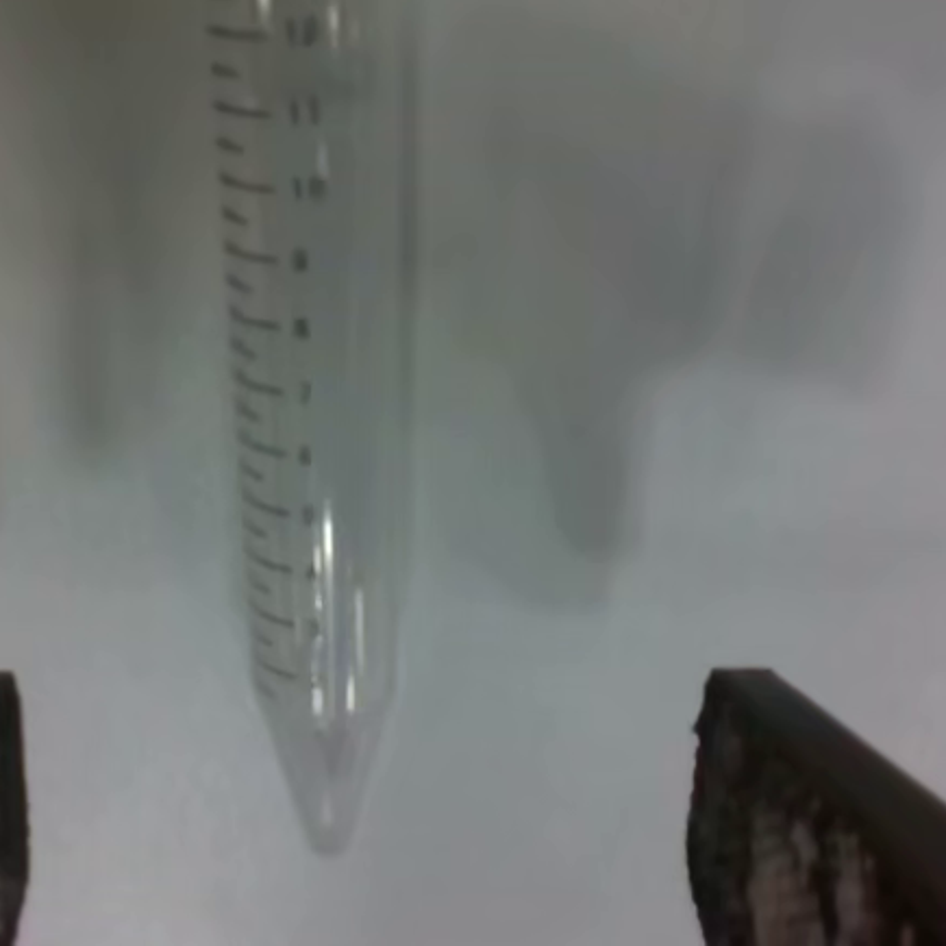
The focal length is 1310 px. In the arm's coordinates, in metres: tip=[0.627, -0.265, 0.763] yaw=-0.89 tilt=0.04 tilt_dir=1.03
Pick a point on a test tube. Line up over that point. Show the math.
Test tube: at (316, 403)
Where the gripper would land: (348, 572)
Offset right in the picture ≈ -0.004 m
Offset up in the picture ≈ 0.021 m
Picture right, in the arm's axes = (cos(yaw), sin(yaw)) = (cos(-0.89), sin(-0.89)) = (0.629, -0.777)
Picture up, in the arm's axes = (-sin(yaw), cos(yaw)) = (0.777, 0.629)
Move = offset right * picture right + offset up * picture up = -0.004 * (0.629, -0.777) + 0.021 * (0.777, 0.629) = (0.014, 0.016) m
Goal = tip + move = (0.627, -0.265) + (0.014, 0.016) = (0.641, -0.249) m
Distance to move = sqrt(0.014^2 + 0.016^2) = 0.021 m
Lined up to begin with (within 0.02 m)? 0.021 >= 0.02, so no
